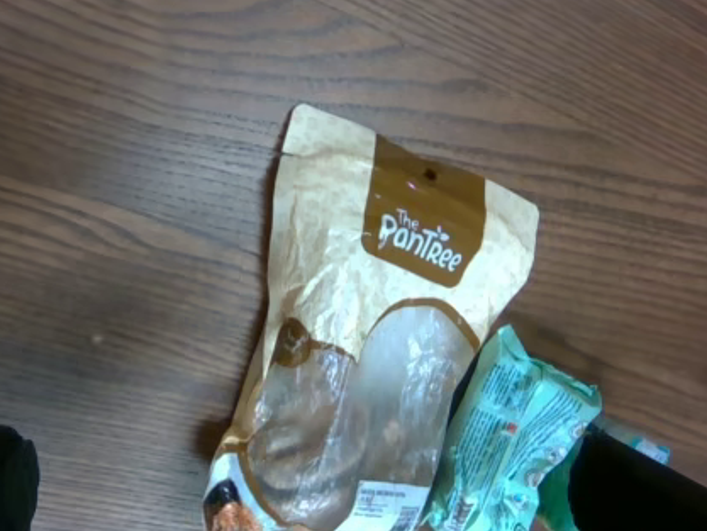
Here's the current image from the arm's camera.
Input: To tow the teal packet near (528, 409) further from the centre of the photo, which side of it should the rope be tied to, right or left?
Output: right
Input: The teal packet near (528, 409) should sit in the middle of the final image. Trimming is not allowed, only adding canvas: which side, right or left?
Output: right
